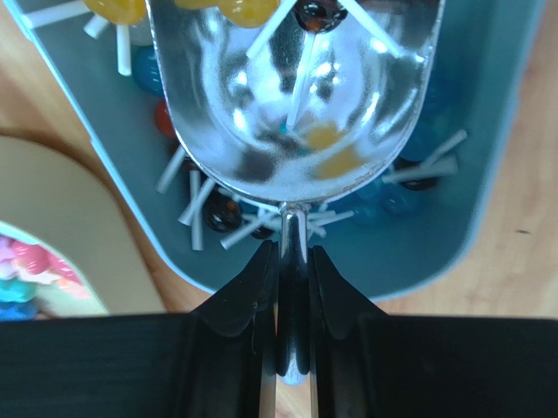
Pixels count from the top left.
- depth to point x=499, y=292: 20.8 centimeters.
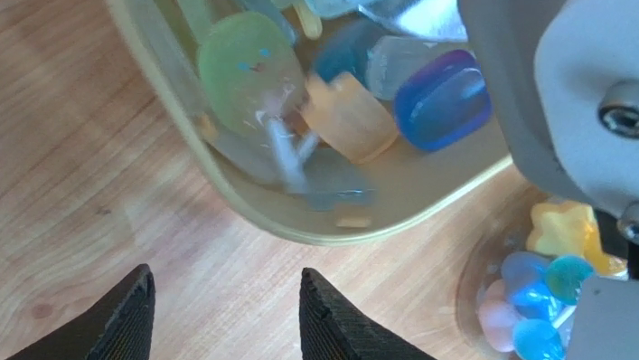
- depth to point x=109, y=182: 14.4 centimeters.
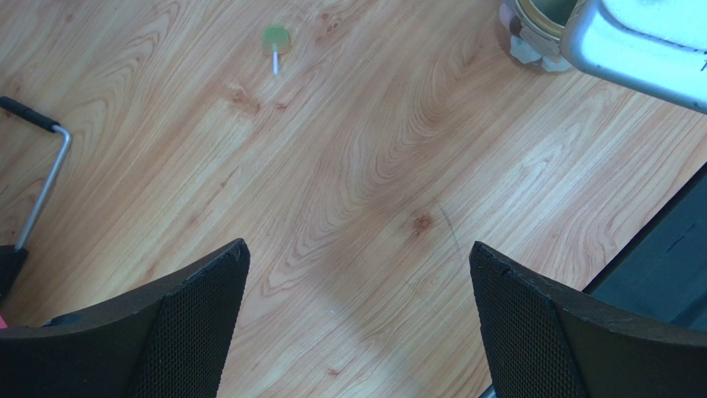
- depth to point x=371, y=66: 29.7 centimeters.
